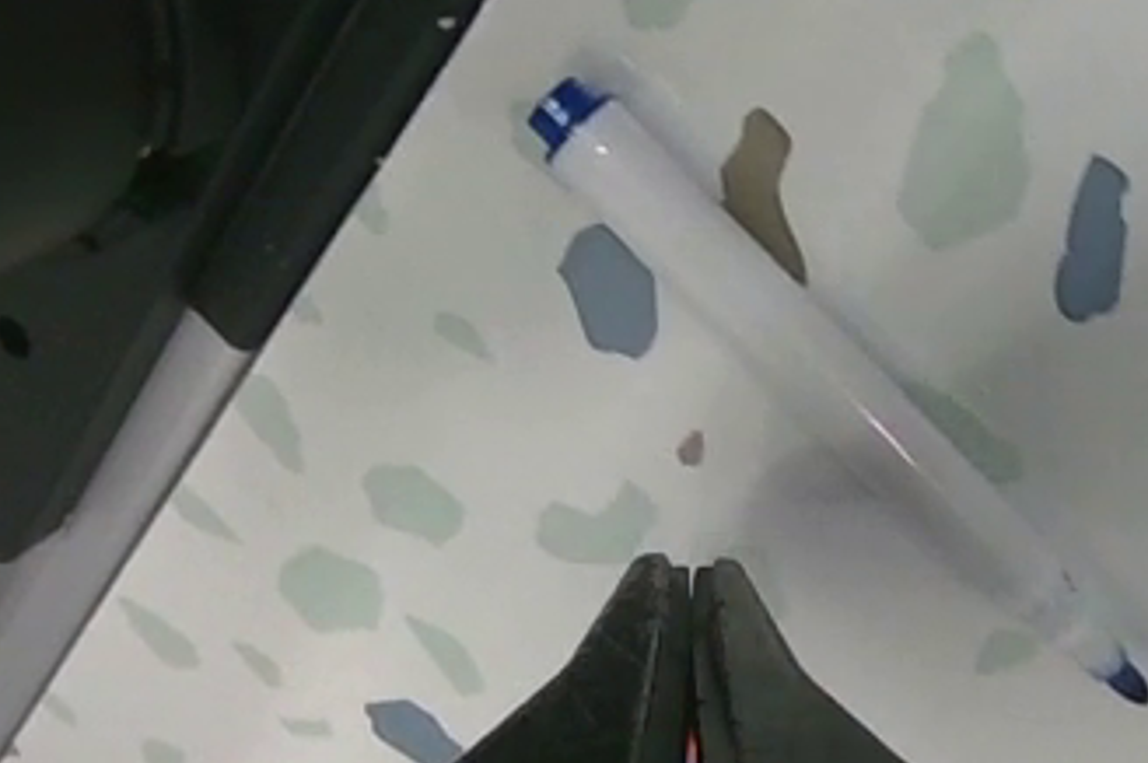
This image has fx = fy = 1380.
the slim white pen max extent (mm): 89
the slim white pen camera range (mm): 147
